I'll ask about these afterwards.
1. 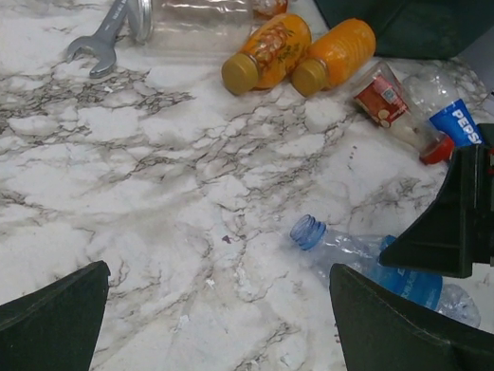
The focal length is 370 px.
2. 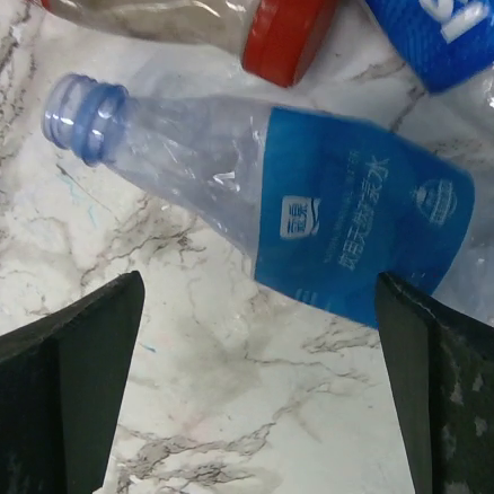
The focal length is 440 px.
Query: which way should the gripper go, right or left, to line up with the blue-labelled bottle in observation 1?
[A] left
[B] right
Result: B
